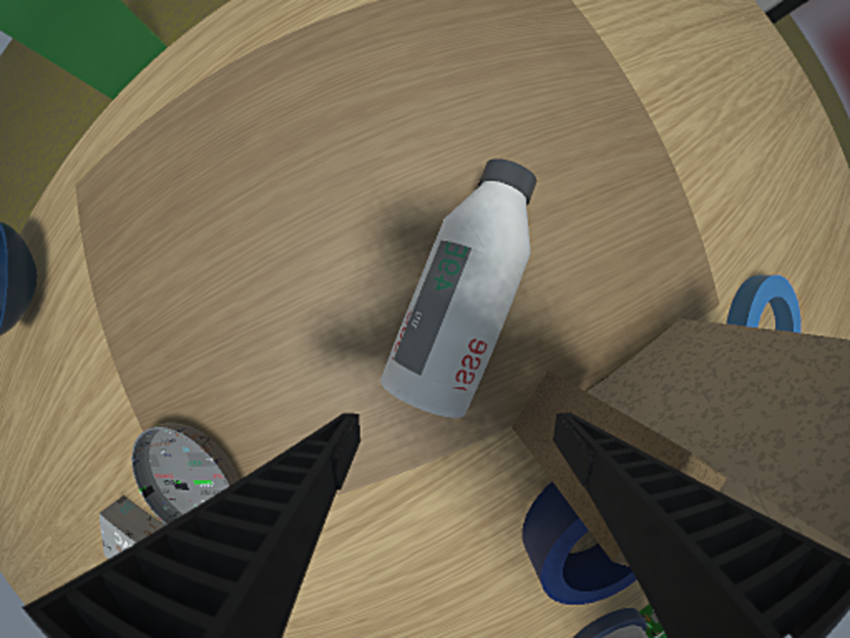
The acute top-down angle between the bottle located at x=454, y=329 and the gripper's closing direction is 69 deg.
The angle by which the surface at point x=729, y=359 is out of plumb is 0 deg.
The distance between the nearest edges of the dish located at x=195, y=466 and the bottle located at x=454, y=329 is 5.1 inches.
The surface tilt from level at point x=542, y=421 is 90 deg.
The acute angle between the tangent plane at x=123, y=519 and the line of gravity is 1 deg.
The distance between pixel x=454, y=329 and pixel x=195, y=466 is 8.5 inches.
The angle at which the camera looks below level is 86 deg.
